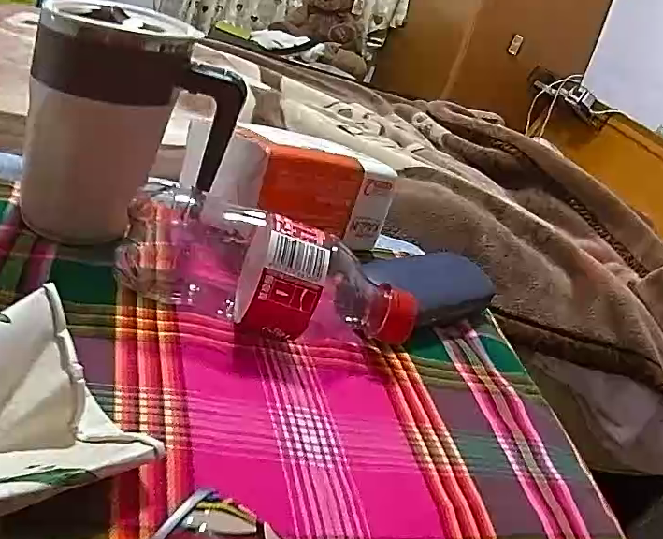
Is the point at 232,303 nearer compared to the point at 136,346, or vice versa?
the point at 136,346

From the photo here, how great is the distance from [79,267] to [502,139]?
1.348m

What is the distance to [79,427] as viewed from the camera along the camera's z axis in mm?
183

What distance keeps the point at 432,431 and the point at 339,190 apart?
0.577 feet

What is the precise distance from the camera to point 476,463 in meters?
0.275

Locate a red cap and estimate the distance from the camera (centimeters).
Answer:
[394,315], 30.3 centimeters

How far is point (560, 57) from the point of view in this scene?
2.076 m

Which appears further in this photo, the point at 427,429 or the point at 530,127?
the point at 530,127

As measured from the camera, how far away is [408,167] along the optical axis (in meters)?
0.885

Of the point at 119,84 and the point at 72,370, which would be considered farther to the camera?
the point at 119,84

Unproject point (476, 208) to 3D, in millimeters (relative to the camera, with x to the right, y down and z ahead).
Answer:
(201, -91, 777)

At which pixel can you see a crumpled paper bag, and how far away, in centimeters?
[6, 415], 16.1 centimeters

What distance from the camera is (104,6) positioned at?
281 millimetres

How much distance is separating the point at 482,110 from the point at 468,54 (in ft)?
0.722

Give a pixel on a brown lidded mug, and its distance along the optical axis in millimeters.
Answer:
(101, 123), 273 millimeters

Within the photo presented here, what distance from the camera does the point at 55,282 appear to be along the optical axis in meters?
0.267

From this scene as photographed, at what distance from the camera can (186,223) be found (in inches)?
10.16

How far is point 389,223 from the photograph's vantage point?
67.3 cm

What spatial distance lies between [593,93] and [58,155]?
2243 mm

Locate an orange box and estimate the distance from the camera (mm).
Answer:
(314, 180), 369 mm

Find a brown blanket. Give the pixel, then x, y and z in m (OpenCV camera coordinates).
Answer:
[557,238], at (0.340, -0.063, 0.819)

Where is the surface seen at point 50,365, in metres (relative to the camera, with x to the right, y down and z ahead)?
(-0.096, 0.031, 0.178)

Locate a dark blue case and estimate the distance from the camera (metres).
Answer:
(434, 291), 0.375 metres
